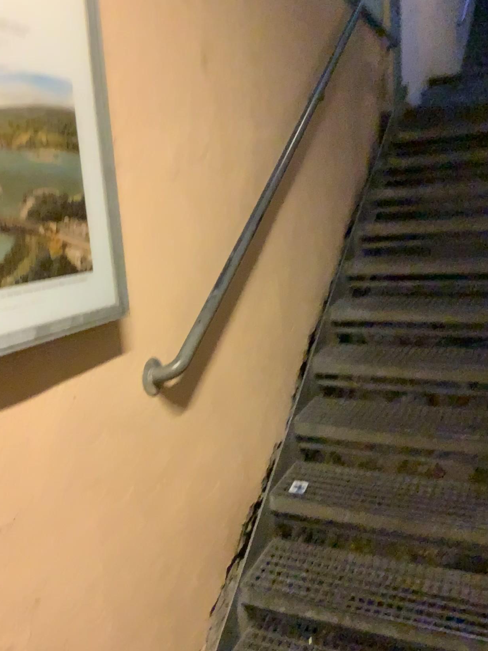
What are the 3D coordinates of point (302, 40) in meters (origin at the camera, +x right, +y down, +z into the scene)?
(0.25, -1.22, 2.67)

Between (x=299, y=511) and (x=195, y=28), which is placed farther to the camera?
(x=299, y=511)

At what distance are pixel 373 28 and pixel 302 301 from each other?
7.04 ft

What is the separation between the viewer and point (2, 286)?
44.0 inches

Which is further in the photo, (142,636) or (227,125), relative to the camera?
(227,125)

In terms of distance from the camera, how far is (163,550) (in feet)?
5.58

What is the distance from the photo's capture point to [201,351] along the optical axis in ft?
6.08

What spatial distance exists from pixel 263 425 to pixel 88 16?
4.89 ft

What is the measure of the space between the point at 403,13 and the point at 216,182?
3.25m

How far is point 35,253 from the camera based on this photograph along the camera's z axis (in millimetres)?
1181

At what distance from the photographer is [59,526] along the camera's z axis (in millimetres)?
1331

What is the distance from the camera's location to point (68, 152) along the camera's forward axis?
1.24 meters

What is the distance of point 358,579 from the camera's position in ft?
6.47

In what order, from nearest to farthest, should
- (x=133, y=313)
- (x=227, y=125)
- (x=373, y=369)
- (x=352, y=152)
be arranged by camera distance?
(x=133, y=313) < (x=227, y=125) < (x=373, y=369) < (x=352, y=152)

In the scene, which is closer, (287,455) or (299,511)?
(299,511)

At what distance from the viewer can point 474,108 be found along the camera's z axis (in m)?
3.91

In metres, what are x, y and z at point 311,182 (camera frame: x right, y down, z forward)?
(0.29, -0.62, 2.73)

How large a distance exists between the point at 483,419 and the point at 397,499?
42 centimetres

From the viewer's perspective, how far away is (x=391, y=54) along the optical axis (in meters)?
4.38

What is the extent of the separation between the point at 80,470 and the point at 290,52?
1928mm

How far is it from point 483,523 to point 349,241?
1.61 metres

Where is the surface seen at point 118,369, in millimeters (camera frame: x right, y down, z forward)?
(-302, 105, 1507)

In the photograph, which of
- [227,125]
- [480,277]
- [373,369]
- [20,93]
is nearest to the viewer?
[20,93]
